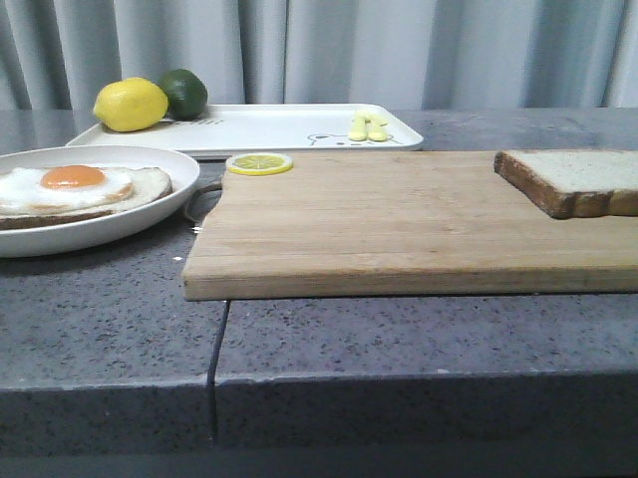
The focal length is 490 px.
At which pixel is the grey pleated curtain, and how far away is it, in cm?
(56, 55), 85.2 cm
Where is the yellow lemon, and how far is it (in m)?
(125, 105), 0.583 m
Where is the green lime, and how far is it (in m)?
(186, 95), 0.650 m
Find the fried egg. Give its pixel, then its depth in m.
(52, 187), 0.339 m
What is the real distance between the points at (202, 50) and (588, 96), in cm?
62.2
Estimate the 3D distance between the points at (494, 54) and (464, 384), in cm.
74.1
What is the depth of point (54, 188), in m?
0.338
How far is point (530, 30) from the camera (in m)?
0.774
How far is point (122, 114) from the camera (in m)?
0.583
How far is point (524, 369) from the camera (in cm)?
21.0
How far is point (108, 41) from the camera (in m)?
0.816
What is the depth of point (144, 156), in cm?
43.8
